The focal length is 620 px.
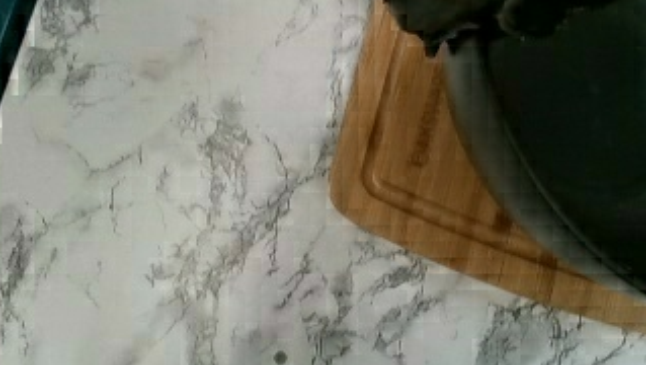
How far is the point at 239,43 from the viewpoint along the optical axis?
1.110 ft

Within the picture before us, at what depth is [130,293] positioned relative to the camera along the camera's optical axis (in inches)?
13.13

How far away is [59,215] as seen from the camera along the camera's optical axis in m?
0.351

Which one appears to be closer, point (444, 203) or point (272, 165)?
point (444, 203)

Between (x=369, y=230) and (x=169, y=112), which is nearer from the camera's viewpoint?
(x=369, y=230)

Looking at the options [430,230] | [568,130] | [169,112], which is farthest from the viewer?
[169,112]

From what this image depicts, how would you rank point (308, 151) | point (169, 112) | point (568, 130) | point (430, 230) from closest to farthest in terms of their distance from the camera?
point (568, 130) < point (430, 230) < point (308, 151) < point (169, 112)

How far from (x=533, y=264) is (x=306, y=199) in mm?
113

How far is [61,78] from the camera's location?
36.3 centimetres

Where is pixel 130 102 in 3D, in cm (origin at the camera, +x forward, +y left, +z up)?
(34.9, 10.7, 4.5)

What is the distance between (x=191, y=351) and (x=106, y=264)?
67mm

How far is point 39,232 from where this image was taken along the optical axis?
0.352 m

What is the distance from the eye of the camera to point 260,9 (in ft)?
1.110

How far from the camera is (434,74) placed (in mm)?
289

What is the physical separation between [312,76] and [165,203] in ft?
0.339

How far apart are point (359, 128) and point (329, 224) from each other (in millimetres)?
51

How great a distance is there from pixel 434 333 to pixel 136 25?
23.3cm

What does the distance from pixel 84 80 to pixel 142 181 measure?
0.072 metres

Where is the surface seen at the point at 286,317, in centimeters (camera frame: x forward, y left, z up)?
(31.1, 1.8, -6.6)

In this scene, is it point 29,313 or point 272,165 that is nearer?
point 272,165

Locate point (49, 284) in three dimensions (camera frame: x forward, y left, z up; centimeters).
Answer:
(34.6, 14.7, -5.5)

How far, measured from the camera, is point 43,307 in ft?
1.131

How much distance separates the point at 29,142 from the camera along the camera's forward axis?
362 mm
